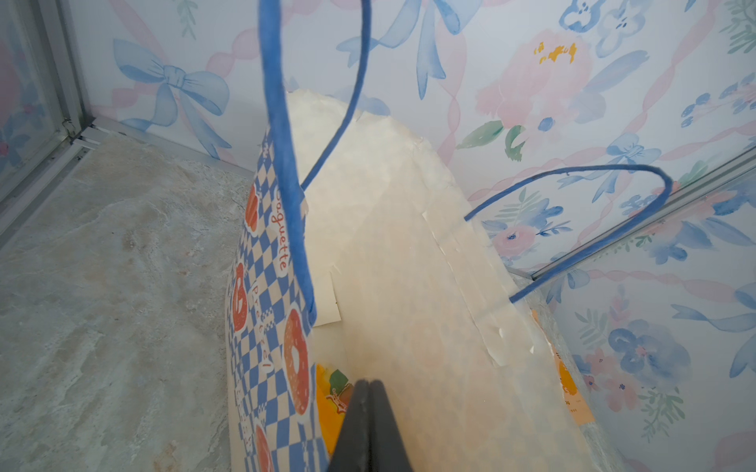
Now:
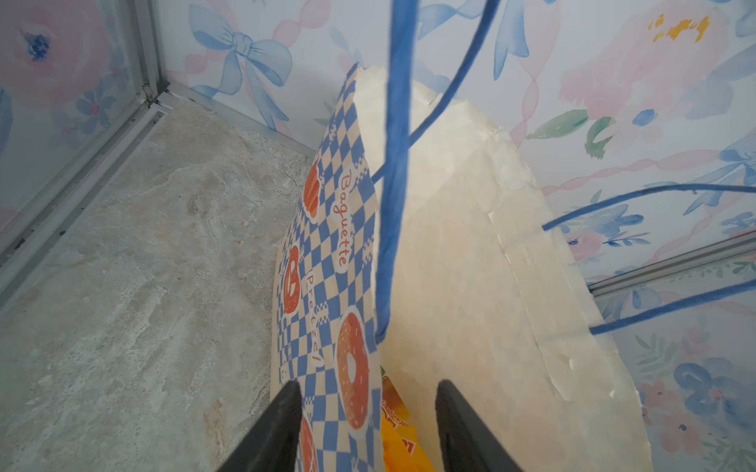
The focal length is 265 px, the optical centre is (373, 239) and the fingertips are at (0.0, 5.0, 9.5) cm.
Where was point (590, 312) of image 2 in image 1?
[507, 284]
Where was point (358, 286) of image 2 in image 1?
[296, 282]
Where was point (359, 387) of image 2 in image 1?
[302, 373]
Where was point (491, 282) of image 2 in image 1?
[432, 274]
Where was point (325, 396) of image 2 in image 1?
[277, 398]
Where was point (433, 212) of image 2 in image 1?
[378, 220]
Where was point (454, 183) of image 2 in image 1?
[392, 191]
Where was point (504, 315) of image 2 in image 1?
[446, 302]
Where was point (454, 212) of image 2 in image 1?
[395, 217]
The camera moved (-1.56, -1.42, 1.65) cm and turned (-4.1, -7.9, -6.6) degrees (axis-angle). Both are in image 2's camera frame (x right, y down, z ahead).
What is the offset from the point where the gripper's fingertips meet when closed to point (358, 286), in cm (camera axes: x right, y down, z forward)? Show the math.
In image 1: (296, 282)
Lens distortion: small
Corrected for the turn = (296, 282) rotated by (4.1, 7.9, 6.6) degrees = (332, 255)
Parallax in y = 255 - 286 = -31 px
Pixels from centre = 255 - 239 = 16 px
Depth = (focal length × move down - pixels from centre × move ahead) / parallax = (265 × (-1.42) - 16 × 1.65) / (-31) = (-376.3 - 26.4) / (-31) = -402.7 / (-31) = 13.0 cm
Right of the camera = (x - centre x) × depth / focal length = (358 - 373) × 13.0 / 265 = -0.7 cm
Down from the camera = (y - centre y) × depth / focal length = (286 - 239) × 13.0 / 265 = 2.3 cm
From the fingertips = (right, down, depth) - fingertips = (-0.7, 2.3, 13.0) - (0.0, 5.0, 9.5) = (-0.7, -2.7, 3.5) cm
Would the fingertips close on that exact spot? no
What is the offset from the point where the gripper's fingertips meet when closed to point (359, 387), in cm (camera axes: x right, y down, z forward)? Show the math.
In image 1: (302, 373)
Lens distortion: small
Corrected for the turn = (302, 373) rotated by (4.1, 7.9, 6.6) degrees = (329, 340)
Parallax in y = 340 - 387 = -47 px
Pixels from centre = 340 - 239 = 101 px
Depth = (focal length × move down - pixels from centre × move ahead) / parallax = (265 × (-1.42) - 101 × 1.65) / (-47) = (-376.3 - 166.65) / (-47) = -542.95 / (-47) = 11.6 cm
Right of the camera ≈ -0.6 cm
Down from the camera ≈ 6.1 cm
From the fingertips = (right, down, depth) - fingertips = (-0.6, 6.1, 11.6) - (0.0, 5.0, 9.5) = (-0.6, 1.1, 2.1) cm
Would the fingertips close on that exact spot? no
